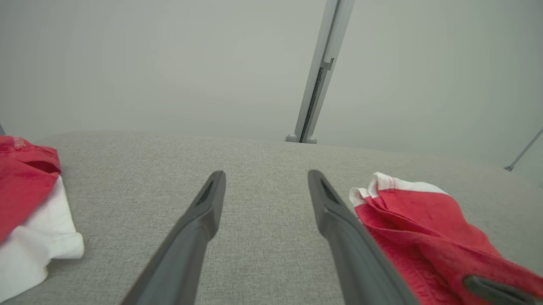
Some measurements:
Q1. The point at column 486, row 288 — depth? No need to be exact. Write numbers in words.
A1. Twelve centimetres.

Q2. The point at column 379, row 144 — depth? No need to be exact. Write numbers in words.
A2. Eighty-two centimetres.

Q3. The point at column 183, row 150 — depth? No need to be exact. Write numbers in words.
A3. Thirty-three centimetres.

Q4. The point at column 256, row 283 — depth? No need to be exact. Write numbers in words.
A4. Seventeen centimetres.

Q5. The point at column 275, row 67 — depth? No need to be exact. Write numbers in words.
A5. Sixty-three centimetres.

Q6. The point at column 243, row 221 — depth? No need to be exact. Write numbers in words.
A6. Twenty-two centimetres.

